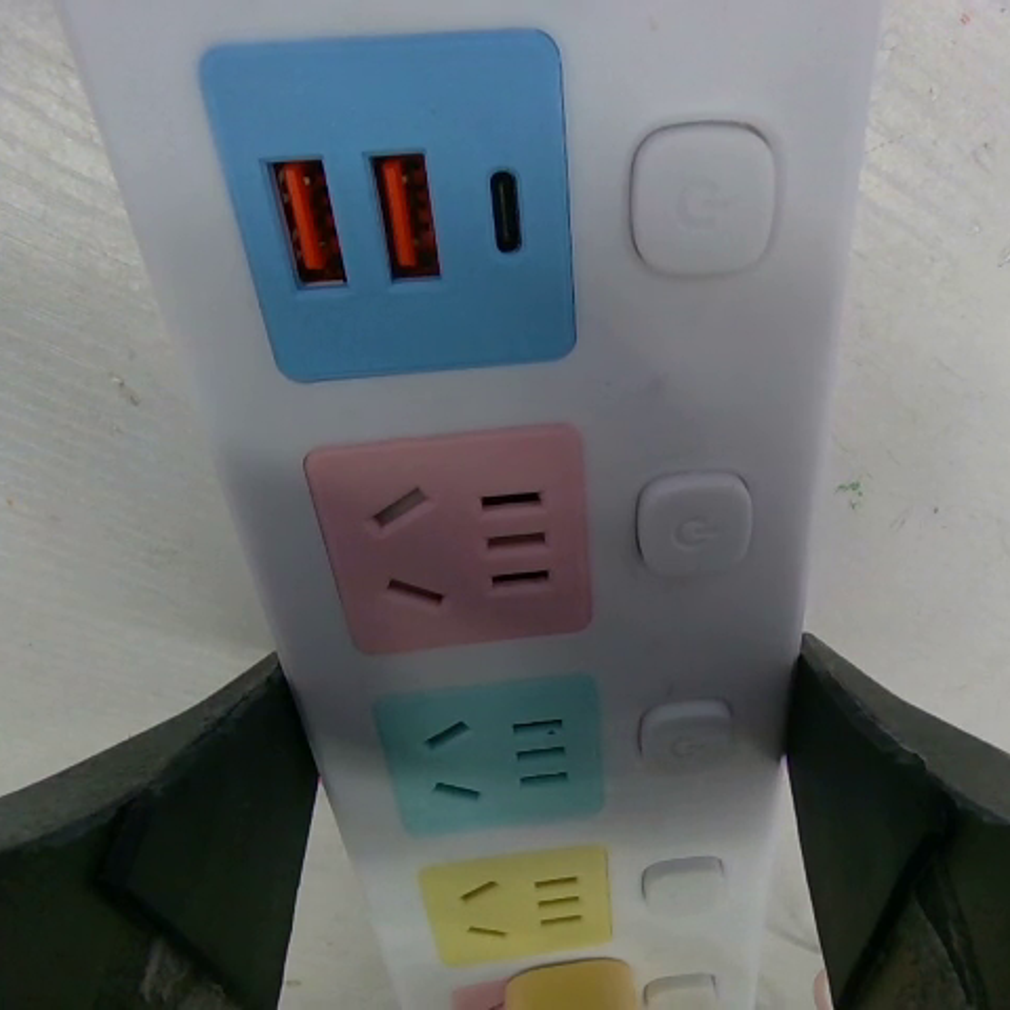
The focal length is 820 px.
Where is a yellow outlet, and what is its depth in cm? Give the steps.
Location: (533, 903)
Opposite edges: (431, 918), (608, 893)
Apparent span = sqrt((608 - 431)^2 + (918 - 893)^2) = 179 px
True span ≈ 3.3 cm
Depth = focal length * true span / apparent span = 820 * 3.3 / 179 = 15.1 cm
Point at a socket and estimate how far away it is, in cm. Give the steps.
Location: (453, 531)
Opposite edges: (330, 554), (585, 525)
Apparent span = sqrt((585 - 330)^2 + (554 - 525)^2) = 257 px
True span ≈ 3.3 cm
Depth = focal length * true span / apparent span = 820 * 3.3 / 257 = 10.5 cm
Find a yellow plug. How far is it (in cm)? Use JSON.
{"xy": [607, 977], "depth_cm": 16.7}
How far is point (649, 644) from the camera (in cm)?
11.9
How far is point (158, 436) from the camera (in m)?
0.125
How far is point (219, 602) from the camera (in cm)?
14.3
